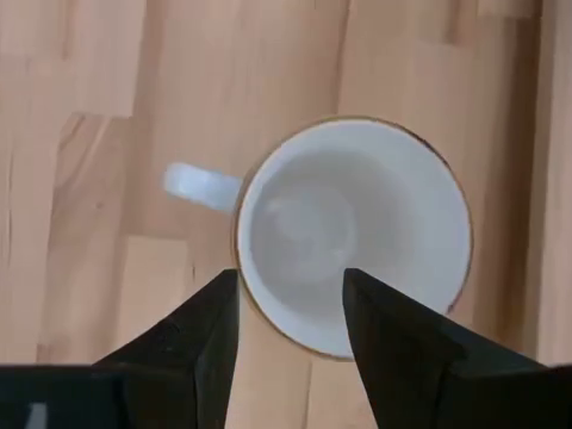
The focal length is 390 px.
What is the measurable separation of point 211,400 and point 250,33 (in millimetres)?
250

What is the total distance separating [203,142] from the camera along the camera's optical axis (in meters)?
0.258

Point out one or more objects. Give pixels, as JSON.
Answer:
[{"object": "teal mug", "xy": [353, 234]}]

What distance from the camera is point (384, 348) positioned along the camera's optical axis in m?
0.082

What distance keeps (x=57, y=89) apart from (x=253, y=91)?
12.9 cm

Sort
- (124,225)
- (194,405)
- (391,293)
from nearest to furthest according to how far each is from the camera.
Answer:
1. (194,405)
2. (391,293)
3. (124,225)

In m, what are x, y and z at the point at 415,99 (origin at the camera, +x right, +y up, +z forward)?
(0.090, 0.080, 0.279)

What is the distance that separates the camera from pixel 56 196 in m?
0.244

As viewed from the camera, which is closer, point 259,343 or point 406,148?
point 406,148

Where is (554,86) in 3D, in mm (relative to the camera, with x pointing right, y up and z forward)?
(161, 77, 244)

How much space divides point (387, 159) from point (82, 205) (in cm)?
19.5

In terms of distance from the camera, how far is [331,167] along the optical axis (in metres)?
0.178

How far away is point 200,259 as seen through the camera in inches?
10.10

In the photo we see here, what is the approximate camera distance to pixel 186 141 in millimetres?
257

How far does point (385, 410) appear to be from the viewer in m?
0.082

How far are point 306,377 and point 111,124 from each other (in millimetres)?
215

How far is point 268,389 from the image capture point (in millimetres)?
261

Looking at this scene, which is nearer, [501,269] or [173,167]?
[173,167]
